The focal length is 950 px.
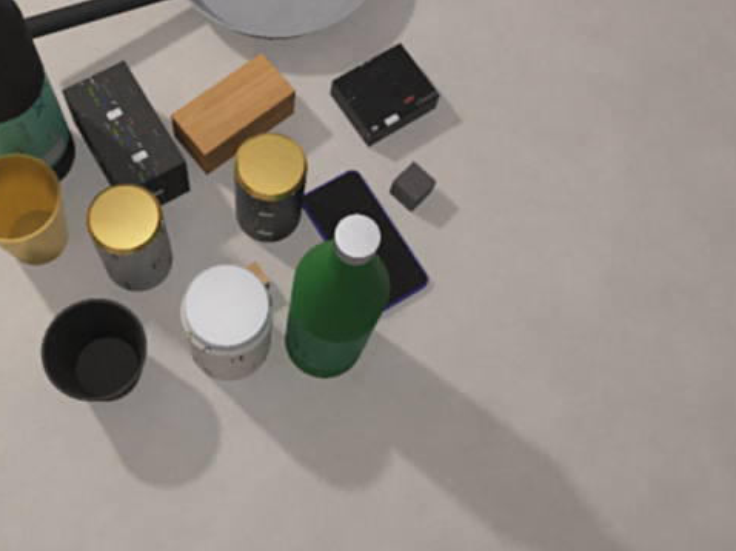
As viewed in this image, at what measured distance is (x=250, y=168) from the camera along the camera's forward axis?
82.7cm

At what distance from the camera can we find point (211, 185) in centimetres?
94.8

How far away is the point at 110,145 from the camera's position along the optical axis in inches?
34.21

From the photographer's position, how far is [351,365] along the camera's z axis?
2.931ft

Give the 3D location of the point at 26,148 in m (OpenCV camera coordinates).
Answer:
(-0.308, -0.115, 0.834)

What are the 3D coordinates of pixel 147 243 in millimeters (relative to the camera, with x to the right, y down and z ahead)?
(-189, -27, 798)

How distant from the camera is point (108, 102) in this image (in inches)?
34.71

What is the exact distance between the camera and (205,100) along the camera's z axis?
0.92 metres

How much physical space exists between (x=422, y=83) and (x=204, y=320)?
1.197ft

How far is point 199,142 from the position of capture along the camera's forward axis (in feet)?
2.97

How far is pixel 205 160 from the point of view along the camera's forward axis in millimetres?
916

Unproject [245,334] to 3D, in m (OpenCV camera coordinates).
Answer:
(-0.100, 0.049, 0.772)

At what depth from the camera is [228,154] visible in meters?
0.95

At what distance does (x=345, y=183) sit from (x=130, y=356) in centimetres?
27.3
